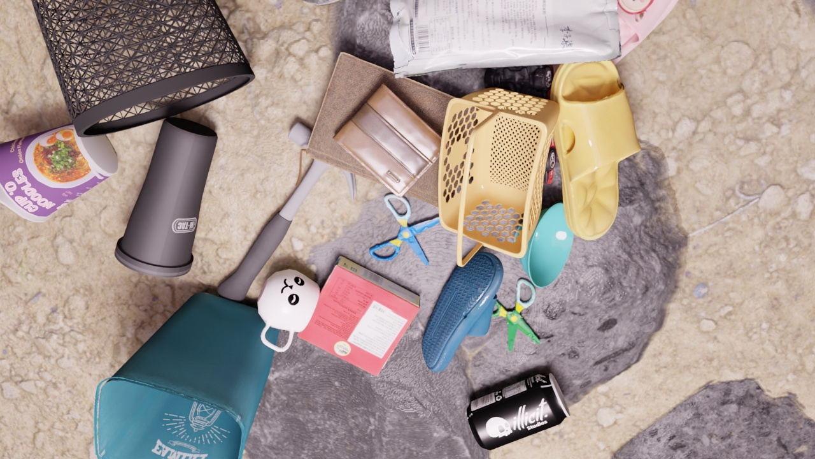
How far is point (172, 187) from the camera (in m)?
0.771
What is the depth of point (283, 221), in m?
0.851
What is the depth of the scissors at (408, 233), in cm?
86.4
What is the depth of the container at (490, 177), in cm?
70.3
